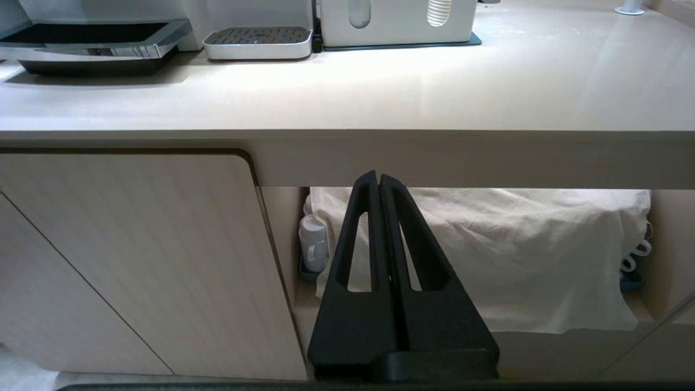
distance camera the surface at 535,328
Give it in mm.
784mm.

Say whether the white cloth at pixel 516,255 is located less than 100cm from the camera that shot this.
Yes.

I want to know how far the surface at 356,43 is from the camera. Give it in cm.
65.0cm.

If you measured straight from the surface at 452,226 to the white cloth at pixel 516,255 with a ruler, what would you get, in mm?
151mm.

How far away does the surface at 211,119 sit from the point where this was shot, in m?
0.475m.

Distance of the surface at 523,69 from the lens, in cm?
57.3cm.

